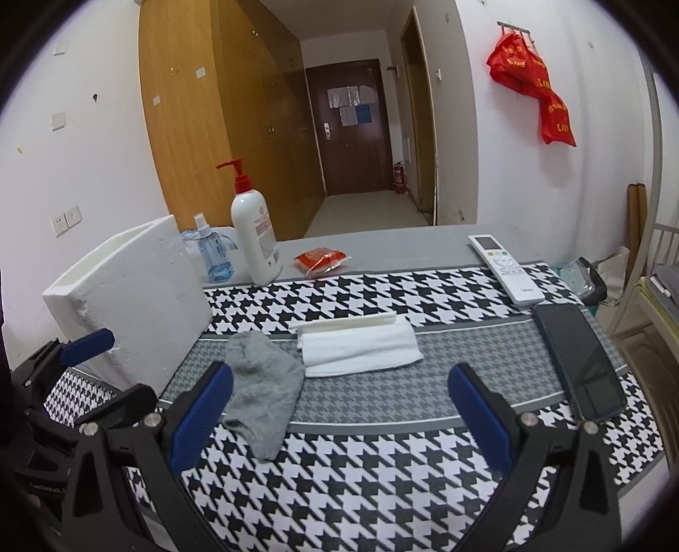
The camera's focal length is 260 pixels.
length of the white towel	0.117 m
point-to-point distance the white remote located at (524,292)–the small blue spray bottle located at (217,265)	0.480 m
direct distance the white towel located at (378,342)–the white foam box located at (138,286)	0.264 m
